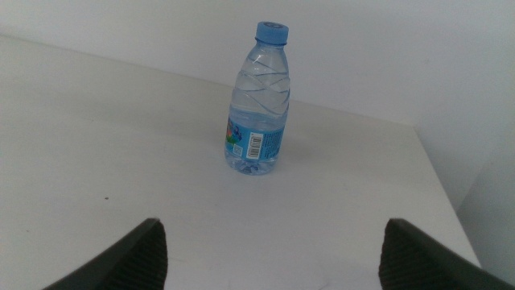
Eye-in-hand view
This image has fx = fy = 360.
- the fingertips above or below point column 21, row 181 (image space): below
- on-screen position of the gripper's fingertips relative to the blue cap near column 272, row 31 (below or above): below
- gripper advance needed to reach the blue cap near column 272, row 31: 0.266 m
